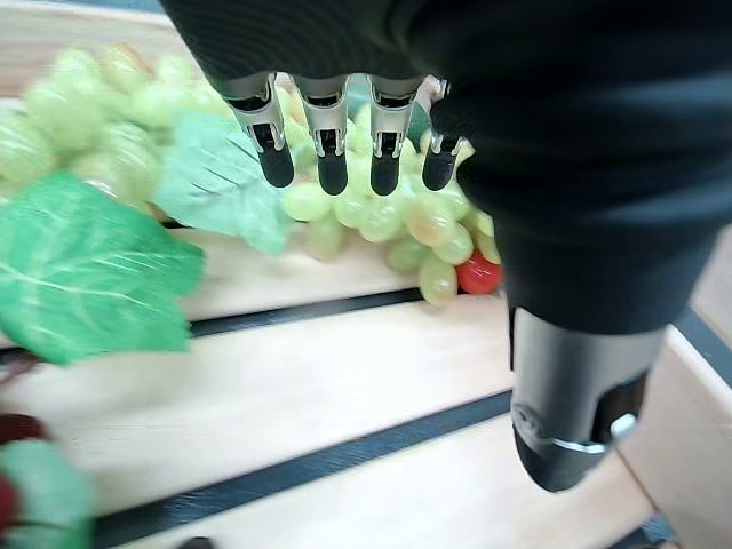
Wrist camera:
The surface at (x=256, y=69) or the surface at (x=86, y=363), which one's closer? -> Weighing the surface at (x=86, y=363) against the surface at (x=256, y=69) for camera distance, the nearer is the surface at (x=256, y=69).
Would you say the surface at (x=492, y=530) is behind the surface at (x=63, y=221), depth-wise, from the camera's view? -> Yes
Are the camera and the surface at (x=61, y=512) less than 5 cm apart? -> No
Guess how far the surface at (x=98, y=479) is from the lens. -> The surface at (x=98, y=479) is at a depth of 13.0 cm.
Need depth of the surface at (x=158, y=390) from the camera. -> The picture puts the surface at (x=158, y=390) at a depth of 15.2 cm.
